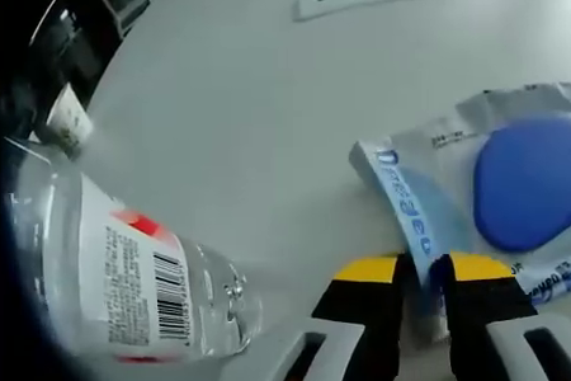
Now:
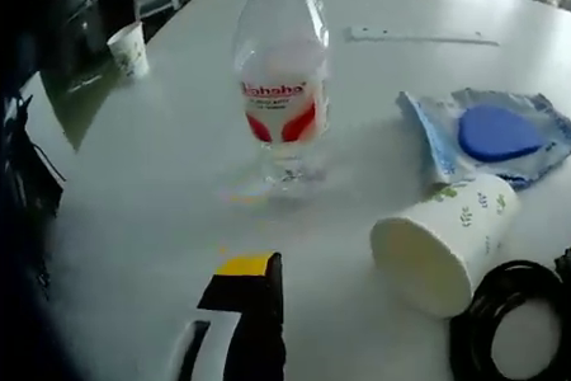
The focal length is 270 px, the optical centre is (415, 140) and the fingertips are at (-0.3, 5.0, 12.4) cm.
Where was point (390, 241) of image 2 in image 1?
out of view
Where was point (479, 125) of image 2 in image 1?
[508, 168]
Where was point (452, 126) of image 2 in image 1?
[460, 182]
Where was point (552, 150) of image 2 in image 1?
out of view
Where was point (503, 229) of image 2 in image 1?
out of view
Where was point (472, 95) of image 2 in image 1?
[496, 103]
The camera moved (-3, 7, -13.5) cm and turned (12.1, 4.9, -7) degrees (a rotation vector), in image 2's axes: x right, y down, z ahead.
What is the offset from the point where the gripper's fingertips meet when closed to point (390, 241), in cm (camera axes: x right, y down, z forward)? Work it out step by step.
Match in image 1: out of view, so can't triangulate
Depth by eye ≈ 13.6 cm
Right of the camera ≈ -1.4 cm
Down from the camera ≈ 5.4 cm
From the fingertips = (right, down, depth) - fingertips = (-1.4, 5.4, 13.6) - (-0.3, 5.0, 12.4) = (-1.1, 0.4, 1.2) cm
Would closing now pinch that exact spot? maybe
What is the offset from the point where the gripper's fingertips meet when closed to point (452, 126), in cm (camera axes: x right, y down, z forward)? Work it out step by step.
Match in image 1: (460, 182)
Lens distortion: small
Without the rotation = (460, 182) rotated by (-12.1, -4.9, 7) degrees = (429, 247)
Shift in y = 247 - 126 = 121 px
Pixels from centre = 247 - 140 = 107 px
Depth = (focal length * move down - pixels from centre * move ahead) / shift = (270 * 7 - 107 * (-13.5)) / 121 = (1890 - (-1444.5)) / 121 = 3334.5 / 121 = 27.6 cm
Right of the camera = (x - centre x) * depth / focal length = (452 - 415) * 27.6 / 270 = 3.8 cm
Down from the camera = (y - centre y) * depth / focal length = (126 - 140) * 27.6 / 270 = -1.4 cm
From the fingertips = (right, down, depth) - fingertips = (3.8, -1.4, 27.6) - (-0.3, 5.0, 12.4) = (4.1, -6.4, 15.2) cm
Would closing now pinch that exact spot? no
